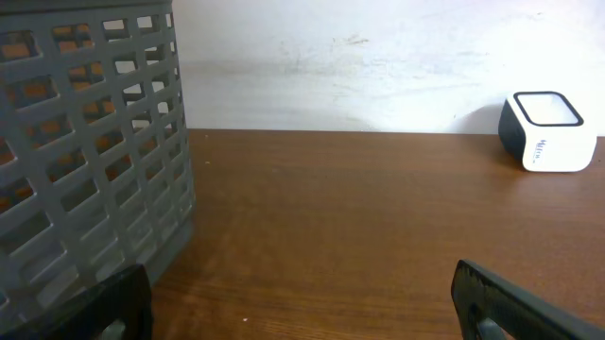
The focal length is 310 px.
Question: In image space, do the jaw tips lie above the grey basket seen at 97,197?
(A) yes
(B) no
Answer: (B)

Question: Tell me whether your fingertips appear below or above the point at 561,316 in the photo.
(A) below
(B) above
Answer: (B)

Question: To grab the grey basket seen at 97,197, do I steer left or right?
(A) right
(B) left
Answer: (B)

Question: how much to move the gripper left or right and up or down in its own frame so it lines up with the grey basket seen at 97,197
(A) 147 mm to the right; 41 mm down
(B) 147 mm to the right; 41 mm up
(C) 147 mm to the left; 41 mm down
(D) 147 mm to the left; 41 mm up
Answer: (C)

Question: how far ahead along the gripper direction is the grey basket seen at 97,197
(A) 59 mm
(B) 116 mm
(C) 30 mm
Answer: (B)

